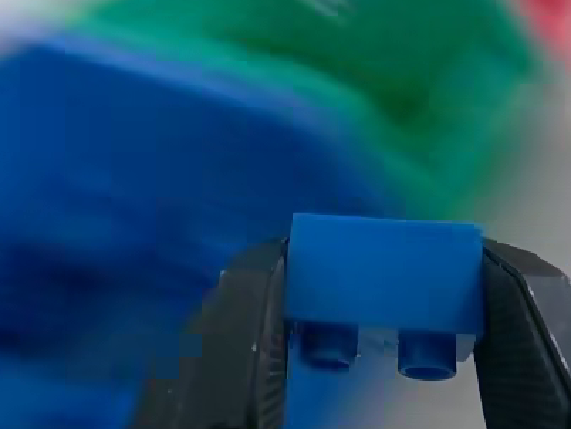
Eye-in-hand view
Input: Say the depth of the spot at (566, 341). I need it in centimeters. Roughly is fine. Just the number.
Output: 6
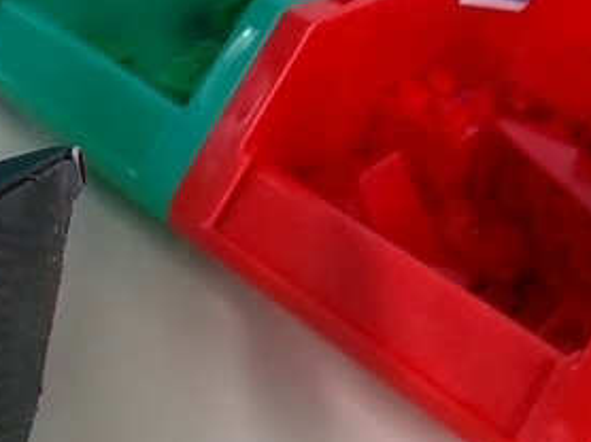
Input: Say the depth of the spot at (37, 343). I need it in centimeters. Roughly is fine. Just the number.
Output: 9
